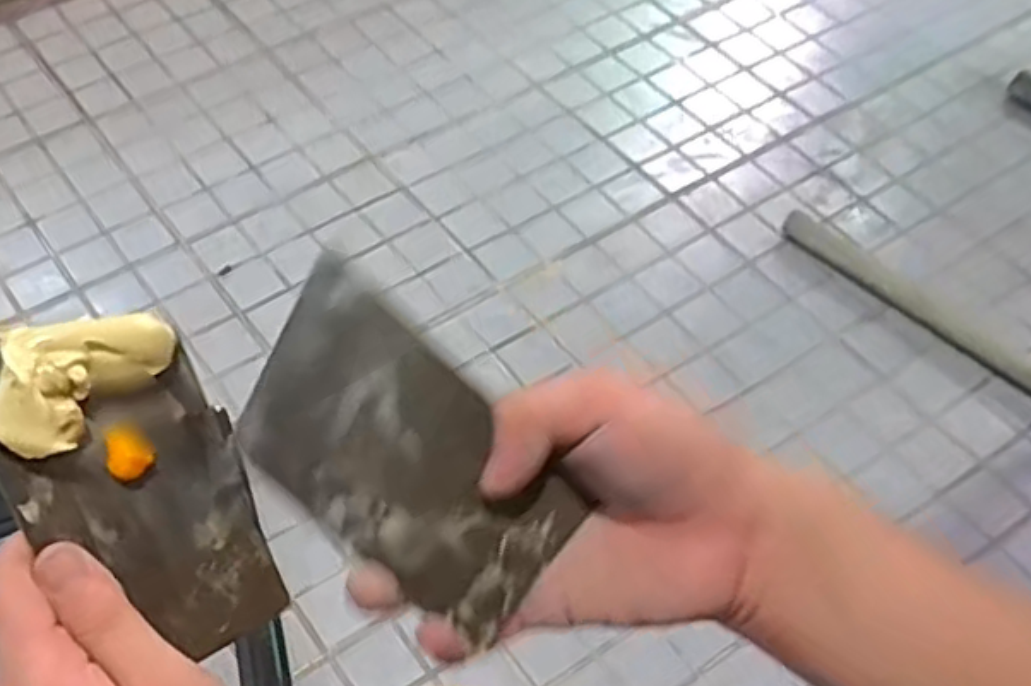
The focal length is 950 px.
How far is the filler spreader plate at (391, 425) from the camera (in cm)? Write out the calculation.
Edges: (276, 338), (537, 579)
Actual span ≈ 12.4 cm
Span in pixels = √((537 − 276)² + (579 − 338)²) = 355 px
Depth = focal length × actual span ÷ span in pixels = 950 × 12.4 ÷ 355 = 33.2 cm
